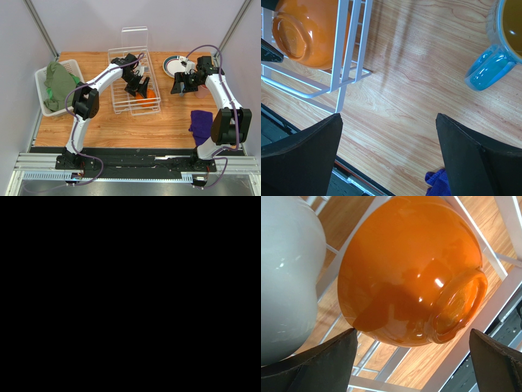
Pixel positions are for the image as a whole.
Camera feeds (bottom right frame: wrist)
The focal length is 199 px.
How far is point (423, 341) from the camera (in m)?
0.13
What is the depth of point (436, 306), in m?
0.11
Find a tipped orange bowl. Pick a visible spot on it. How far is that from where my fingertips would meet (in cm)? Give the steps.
Where the fingertips would meet: pixel (413, 333), depth ≈ 14.9 cm
Tipped orange bowl: pixel (408, 265), depth ≈ 10.4 cm
Forward = object depth − fingertip depth = 10.4 − 14.9 = -4.5 cm
Right of the fingertips ≈ -0.2 cm
Down from the fingertips ≈ -4.1 cm
Total distance = √(forward² + right² + down²) = √((-4.5)² + (-0.2)² + (-4.1)²) = 6.1 cm
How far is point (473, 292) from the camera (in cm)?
13.5
